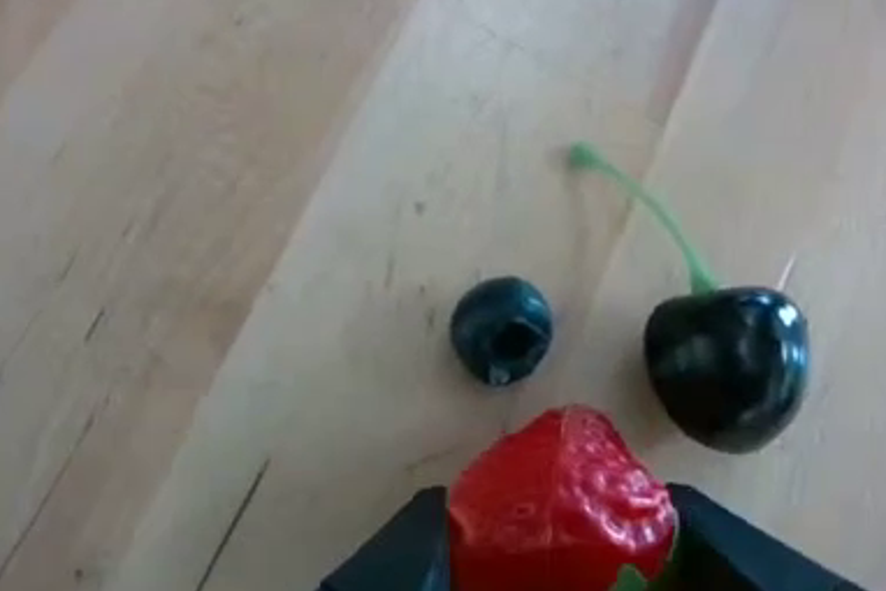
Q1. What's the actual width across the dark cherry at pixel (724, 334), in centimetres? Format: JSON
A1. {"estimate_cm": 2.1}

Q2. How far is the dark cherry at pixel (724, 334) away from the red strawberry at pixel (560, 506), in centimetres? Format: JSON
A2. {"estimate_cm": 3.2}

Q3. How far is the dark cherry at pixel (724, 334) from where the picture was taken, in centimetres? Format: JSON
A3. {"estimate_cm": 9.7}

